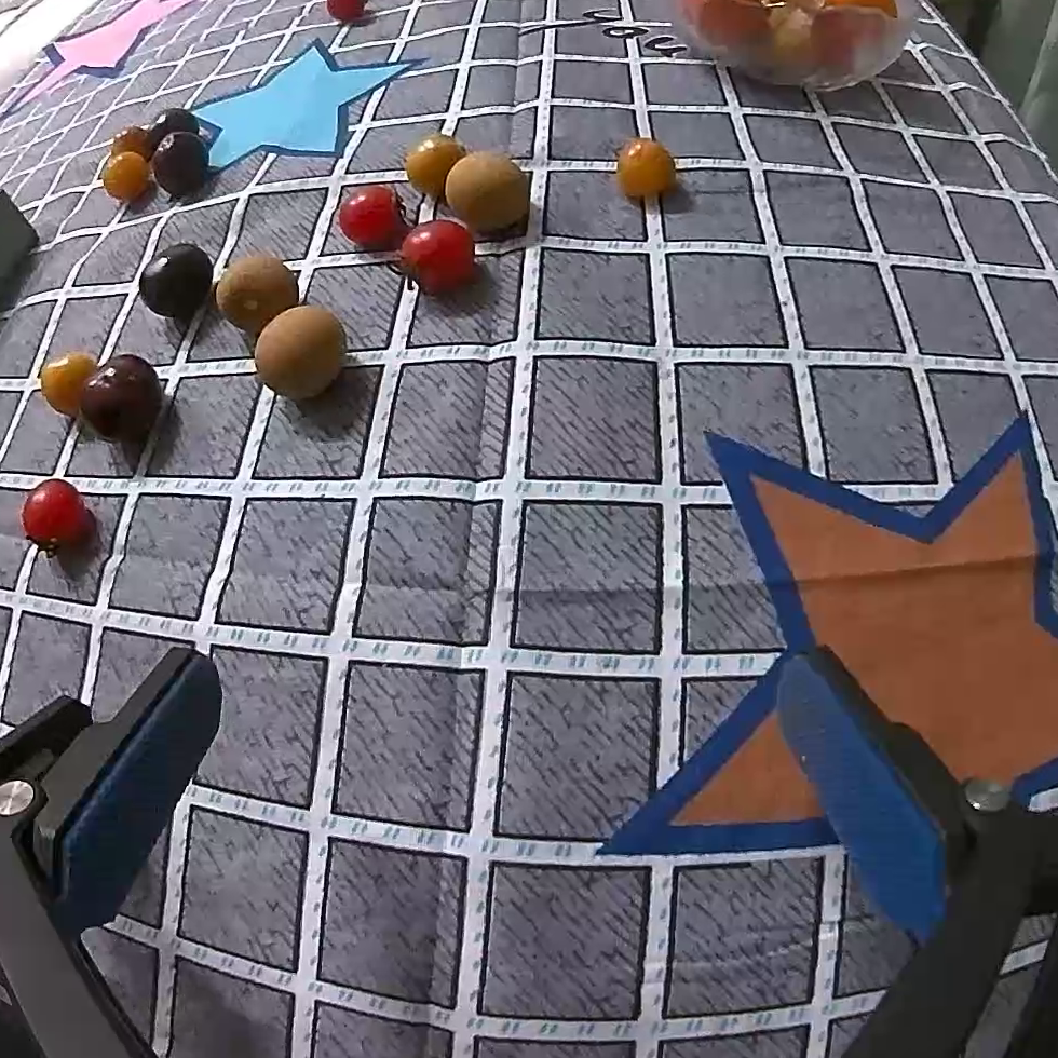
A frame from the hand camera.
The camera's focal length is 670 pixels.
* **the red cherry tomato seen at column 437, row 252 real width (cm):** 2
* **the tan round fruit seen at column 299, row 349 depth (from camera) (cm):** 17
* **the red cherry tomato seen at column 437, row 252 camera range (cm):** 19
